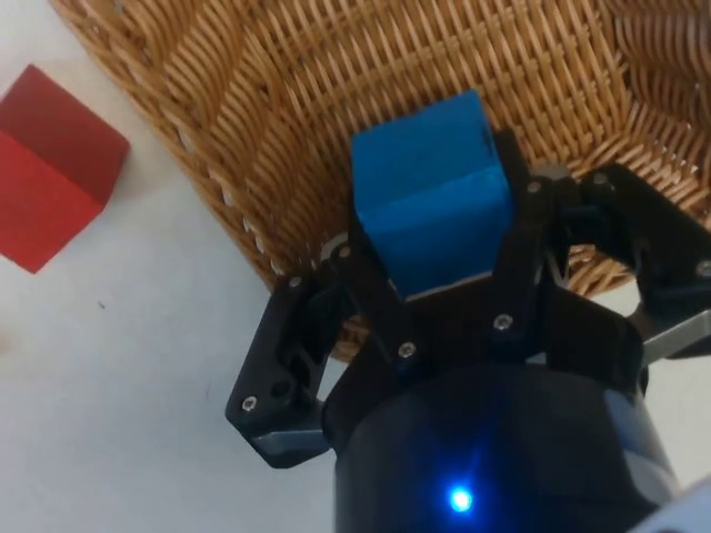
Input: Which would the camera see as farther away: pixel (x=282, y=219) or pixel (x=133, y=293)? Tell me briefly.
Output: Pixel (x=133, y=293) is further away.
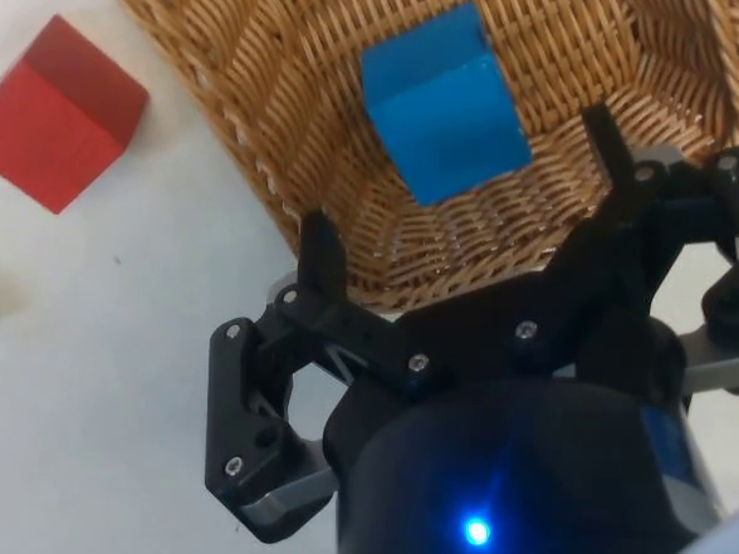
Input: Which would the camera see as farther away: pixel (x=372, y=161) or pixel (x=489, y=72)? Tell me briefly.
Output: Pixel (x=372, y=161) is further away.
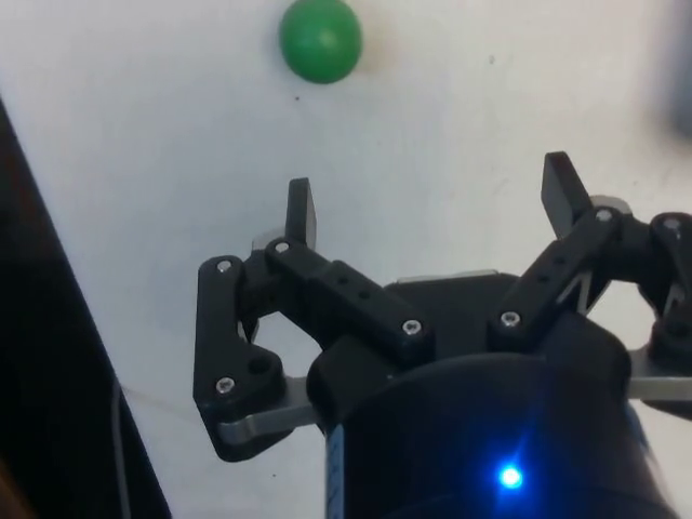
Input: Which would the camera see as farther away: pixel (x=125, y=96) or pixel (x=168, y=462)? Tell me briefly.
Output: Pixel (x=168, y=462) is further away.
